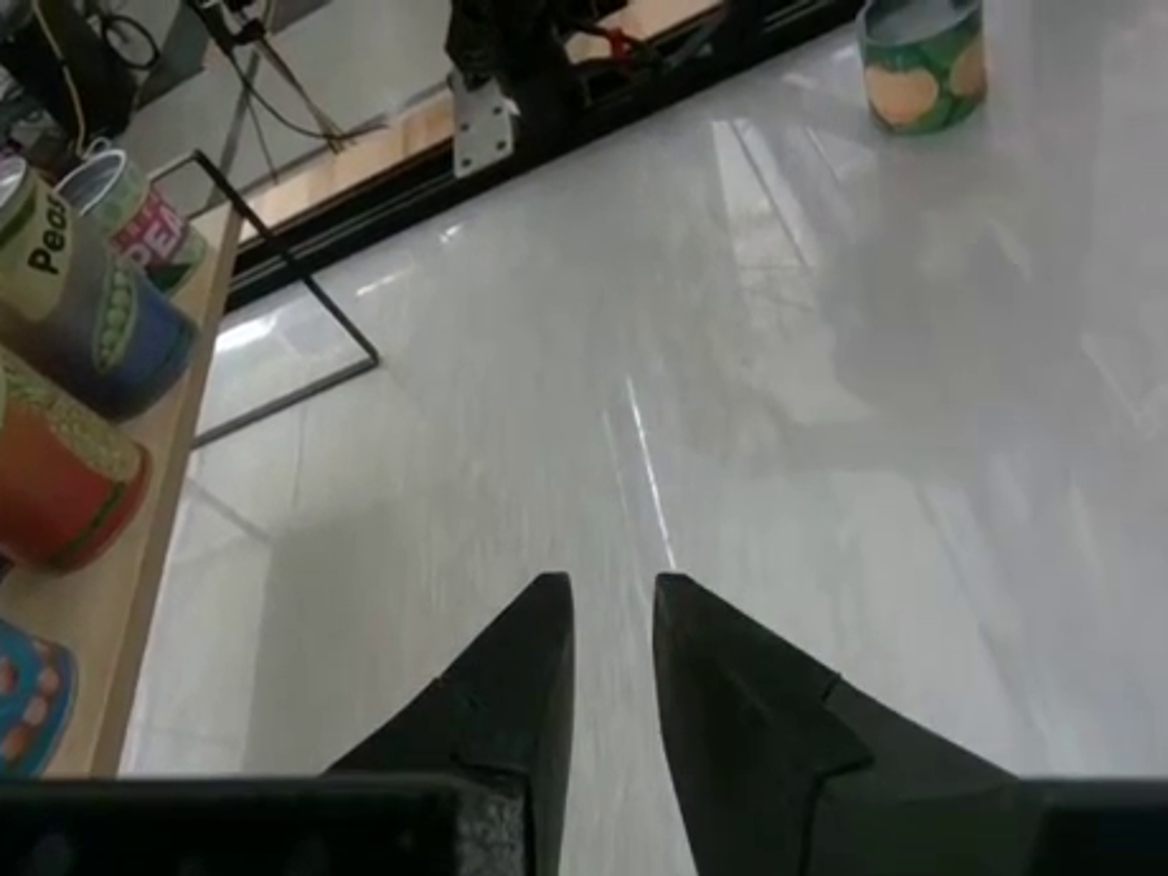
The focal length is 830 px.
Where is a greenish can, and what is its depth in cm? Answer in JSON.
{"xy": [922, 46], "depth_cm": 43.0}
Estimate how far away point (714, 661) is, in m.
0.078
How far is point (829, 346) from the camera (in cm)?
41.2
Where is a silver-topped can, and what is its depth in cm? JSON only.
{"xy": [110, 191], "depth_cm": 38.5}
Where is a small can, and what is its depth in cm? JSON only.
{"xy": [19, 265], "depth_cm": 31.7}
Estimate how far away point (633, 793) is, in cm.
32.9
